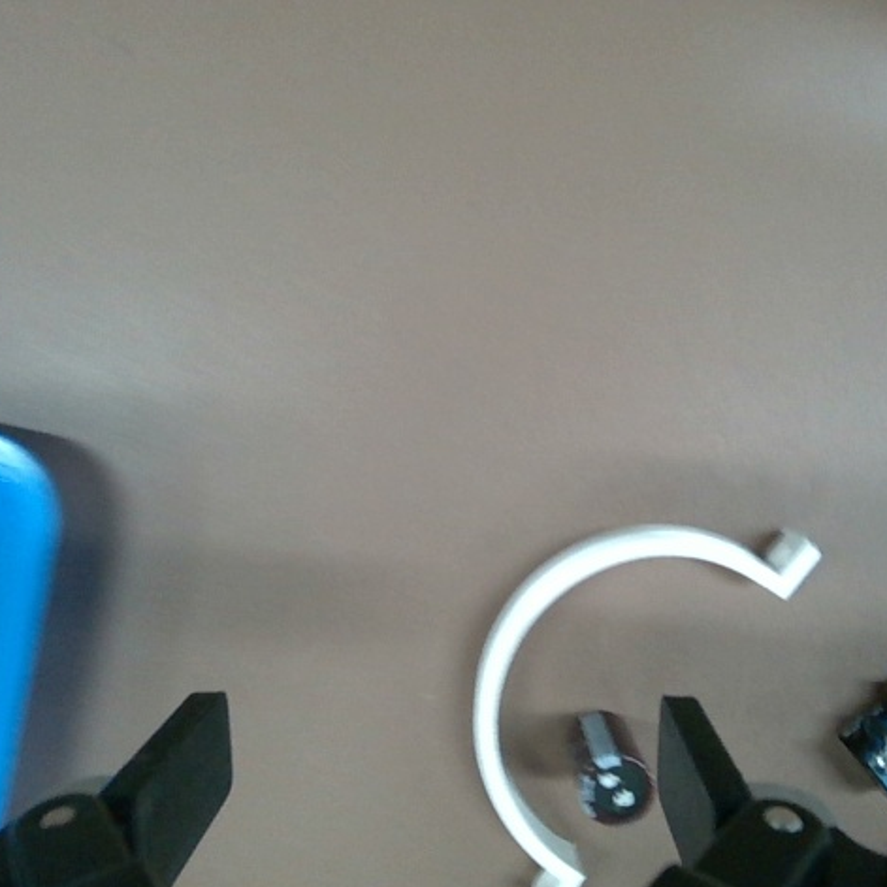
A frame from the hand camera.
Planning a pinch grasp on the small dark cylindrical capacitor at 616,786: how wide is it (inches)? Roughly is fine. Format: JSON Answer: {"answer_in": 1}
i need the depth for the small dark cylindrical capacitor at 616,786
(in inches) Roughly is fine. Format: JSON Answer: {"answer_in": 11}
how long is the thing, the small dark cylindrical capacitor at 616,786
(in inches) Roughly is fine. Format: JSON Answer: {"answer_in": 2}
